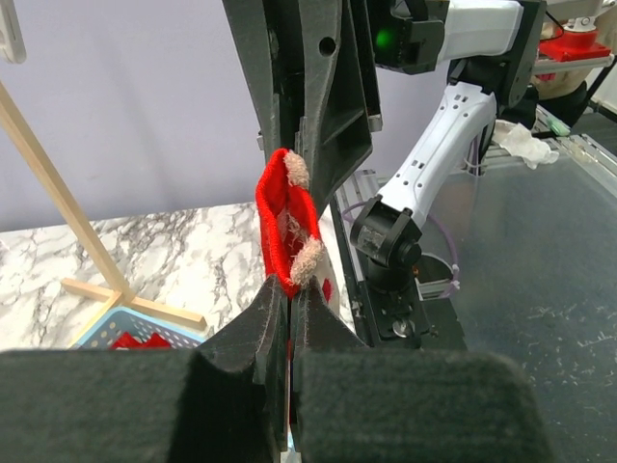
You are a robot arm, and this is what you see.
Q1. Could you figure out which of the spot at <439, 320> and the spot at <189, 53> is farther away?
A1. The spot at <189, 53>

Q2. Give me the depth of the spot at <376, 295>. (in centimetres) Roughly is fine.
A2. Around 56 cm

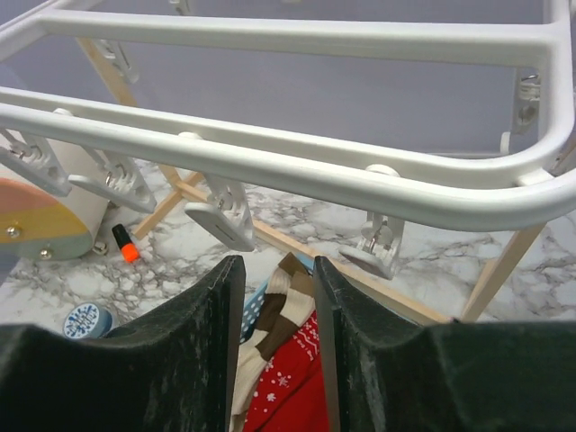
Q3. Could you figure out which of the spot at <287, 416> and the spot at <418, 31> is farther away?
A3. The spot at <287, 416>

Q4. Give me the depth of the spot at <314, 354>. (in centimetres) Roughly is fine.
A4. Around 47 cm

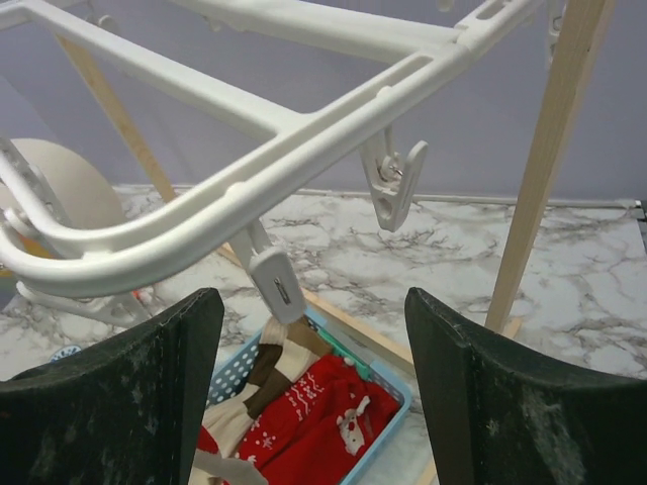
Q5. Could you figure out which of the spot at <315, 470> and the spot at <456, 269> is farther away?
A5. The spot at <456, 269>

Q6. Give me the depth of the spot at <563, 292>. (in centimetres) Roughly is fine.
A6. Around 57 cm

